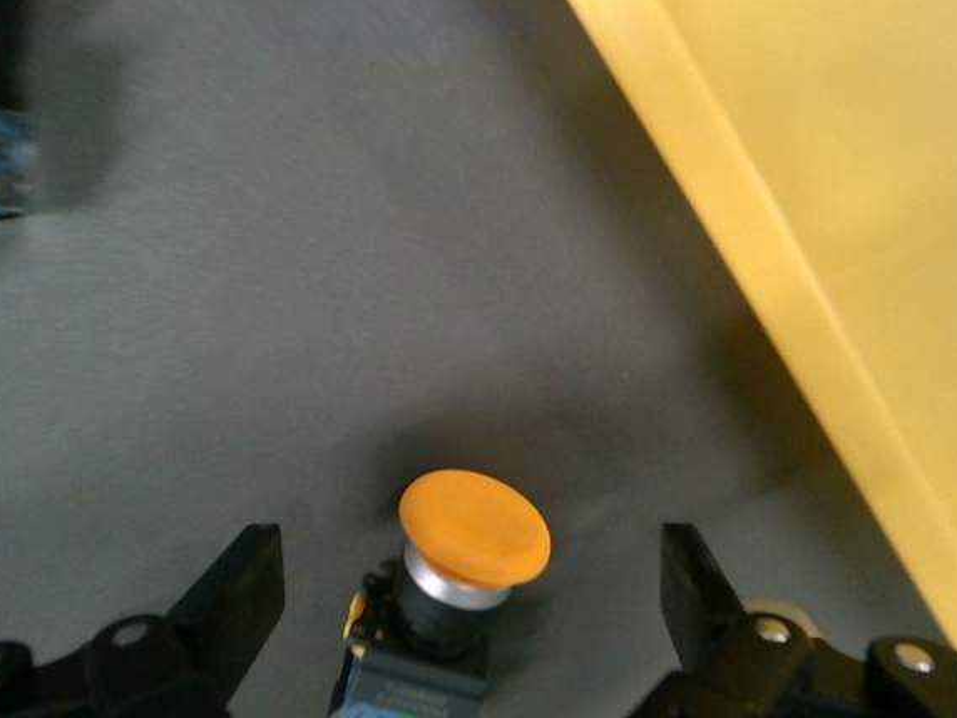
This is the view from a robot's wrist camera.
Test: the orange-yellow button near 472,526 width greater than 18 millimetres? yes
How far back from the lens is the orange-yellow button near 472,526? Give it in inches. It's roughly 6.2 inches from the lens.
